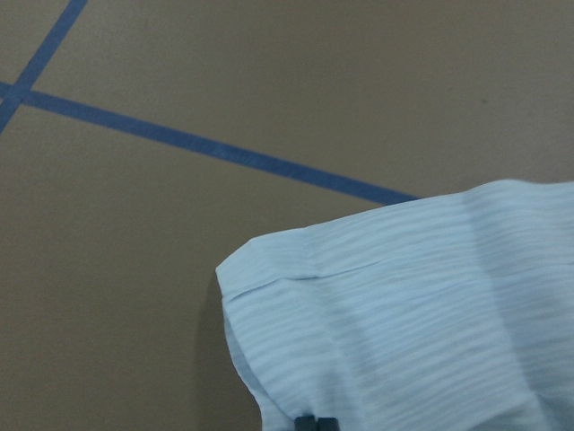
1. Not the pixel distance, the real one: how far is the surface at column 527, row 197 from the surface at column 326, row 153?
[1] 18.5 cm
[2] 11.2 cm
2
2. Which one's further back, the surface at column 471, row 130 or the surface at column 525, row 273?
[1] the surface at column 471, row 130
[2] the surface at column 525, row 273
1
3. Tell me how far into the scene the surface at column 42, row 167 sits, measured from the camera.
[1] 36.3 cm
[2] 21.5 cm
2
